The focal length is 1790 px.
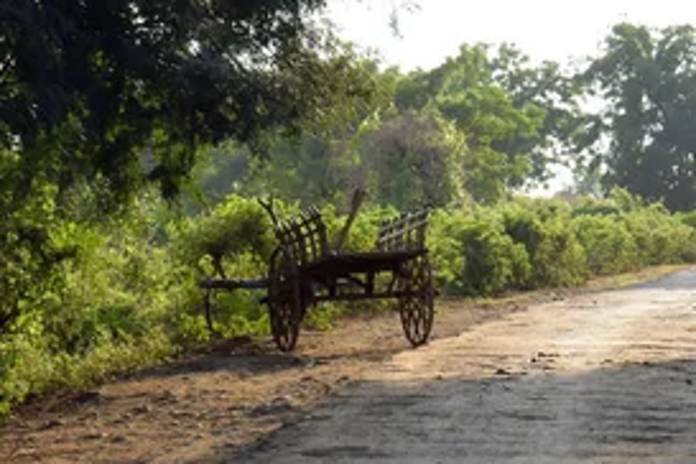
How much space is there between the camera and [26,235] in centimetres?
1887

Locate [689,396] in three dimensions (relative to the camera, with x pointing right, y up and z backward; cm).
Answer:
(295, -142, -1549)

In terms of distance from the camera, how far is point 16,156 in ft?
66.7

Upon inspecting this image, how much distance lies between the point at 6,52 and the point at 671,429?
8742 mm

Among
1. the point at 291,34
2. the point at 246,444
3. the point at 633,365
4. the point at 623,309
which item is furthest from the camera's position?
the point at 623,309

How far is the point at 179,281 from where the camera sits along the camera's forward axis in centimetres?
2386

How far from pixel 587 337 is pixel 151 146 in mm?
5899

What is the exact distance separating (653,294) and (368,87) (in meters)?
12.8

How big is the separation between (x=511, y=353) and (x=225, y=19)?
17.8ft

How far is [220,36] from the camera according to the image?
21045 mm

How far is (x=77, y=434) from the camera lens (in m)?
13.9

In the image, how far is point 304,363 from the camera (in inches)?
761

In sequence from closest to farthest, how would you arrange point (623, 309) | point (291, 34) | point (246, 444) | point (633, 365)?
point (246, 444), point (633, 365), point (291, 34), point (623, 309)

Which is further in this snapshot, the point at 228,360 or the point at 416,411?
the point at 228,360

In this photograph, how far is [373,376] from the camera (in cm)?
1747

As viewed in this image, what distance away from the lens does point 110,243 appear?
23805 mm

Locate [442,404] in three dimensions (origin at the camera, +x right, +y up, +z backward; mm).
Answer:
(778, -1421, -14778)

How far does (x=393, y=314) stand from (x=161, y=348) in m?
7.96

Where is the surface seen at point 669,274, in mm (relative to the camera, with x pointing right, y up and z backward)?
(8634, -1134, -48288)

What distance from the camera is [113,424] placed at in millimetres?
14421

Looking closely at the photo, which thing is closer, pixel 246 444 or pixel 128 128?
pixel 246 444

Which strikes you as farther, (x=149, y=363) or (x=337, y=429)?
(x=149, y=363)

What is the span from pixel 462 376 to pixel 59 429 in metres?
4.49
